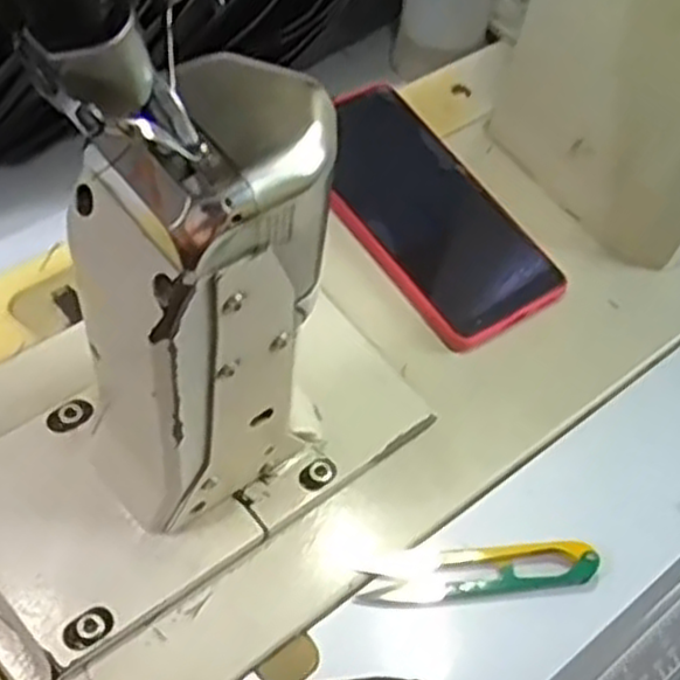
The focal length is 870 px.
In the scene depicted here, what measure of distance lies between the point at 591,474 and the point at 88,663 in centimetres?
24.0

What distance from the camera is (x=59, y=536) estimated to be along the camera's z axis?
13.65 inches

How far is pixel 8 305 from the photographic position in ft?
1.375

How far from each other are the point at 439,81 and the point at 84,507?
0.339m

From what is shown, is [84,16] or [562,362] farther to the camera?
[562,362]

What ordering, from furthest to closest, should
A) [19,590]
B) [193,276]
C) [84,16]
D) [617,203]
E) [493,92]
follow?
1. [493,92]
2. [617,203]
3. [19,590]
4. [193,276]
5. [84,16]

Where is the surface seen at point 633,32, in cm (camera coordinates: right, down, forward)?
(14.3, -14.7, 43.7)

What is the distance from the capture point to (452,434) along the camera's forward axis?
0.406 m

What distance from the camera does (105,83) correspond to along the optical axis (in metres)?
0.199

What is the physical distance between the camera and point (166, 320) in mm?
250

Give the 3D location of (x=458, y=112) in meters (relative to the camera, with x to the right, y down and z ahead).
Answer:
(0.072, -0.133, 0.537)

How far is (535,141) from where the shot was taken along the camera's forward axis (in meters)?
0.501

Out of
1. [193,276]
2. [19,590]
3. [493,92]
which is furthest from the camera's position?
[493,92]

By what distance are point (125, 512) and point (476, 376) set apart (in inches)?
7.06

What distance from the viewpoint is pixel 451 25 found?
0.561m

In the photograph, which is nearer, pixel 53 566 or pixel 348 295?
pixel 53 566

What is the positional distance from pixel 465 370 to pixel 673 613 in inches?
5.91

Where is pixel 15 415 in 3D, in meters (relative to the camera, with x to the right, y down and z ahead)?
(-0.137, 0.033, 0.377)

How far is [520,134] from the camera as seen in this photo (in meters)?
0.509

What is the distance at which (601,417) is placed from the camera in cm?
42.3

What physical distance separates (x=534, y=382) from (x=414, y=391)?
0.230 feet

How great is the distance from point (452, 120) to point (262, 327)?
0.300 m
